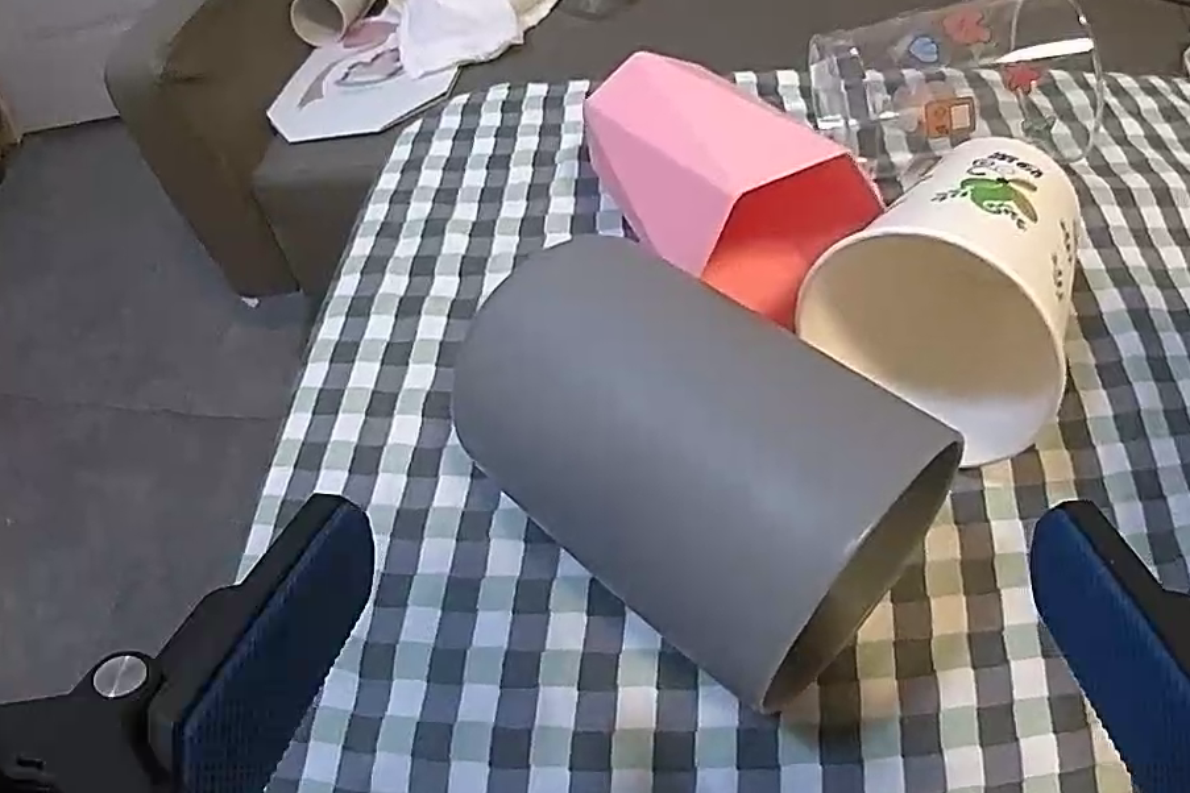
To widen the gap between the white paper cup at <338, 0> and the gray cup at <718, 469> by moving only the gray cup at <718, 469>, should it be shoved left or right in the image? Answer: right
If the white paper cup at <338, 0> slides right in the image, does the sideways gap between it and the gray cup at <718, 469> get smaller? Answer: yes
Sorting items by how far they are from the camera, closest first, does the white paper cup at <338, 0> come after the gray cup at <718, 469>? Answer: yes
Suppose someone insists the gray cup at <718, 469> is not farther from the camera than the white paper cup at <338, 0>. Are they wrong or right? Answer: right
